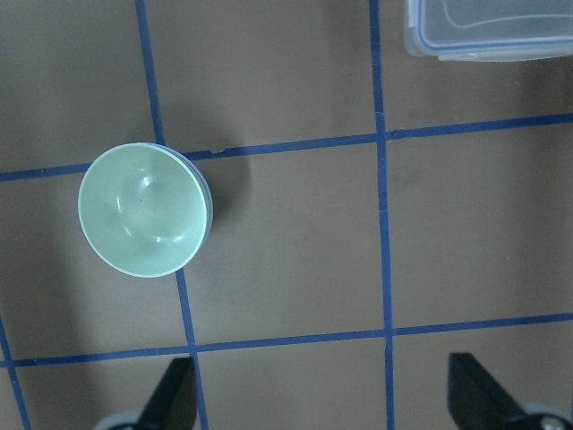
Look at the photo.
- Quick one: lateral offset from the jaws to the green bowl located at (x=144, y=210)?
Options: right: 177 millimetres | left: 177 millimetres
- left: 177 millimetres
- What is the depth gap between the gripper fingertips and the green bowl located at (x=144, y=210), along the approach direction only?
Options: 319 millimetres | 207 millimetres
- 319 millimetres
